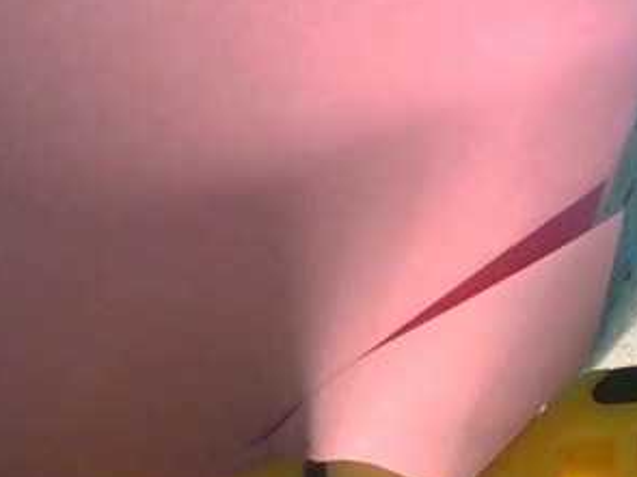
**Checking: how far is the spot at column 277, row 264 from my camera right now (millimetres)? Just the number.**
73

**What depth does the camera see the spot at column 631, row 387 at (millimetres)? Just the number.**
139

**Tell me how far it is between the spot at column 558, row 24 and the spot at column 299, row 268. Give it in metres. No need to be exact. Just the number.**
0.04

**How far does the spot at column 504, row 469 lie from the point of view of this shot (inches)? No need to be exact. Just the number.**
6

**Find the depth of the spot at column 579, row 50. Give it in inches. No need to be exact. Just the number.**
4

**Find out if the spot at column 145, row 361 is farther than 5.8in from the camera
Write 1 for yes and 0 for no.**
0

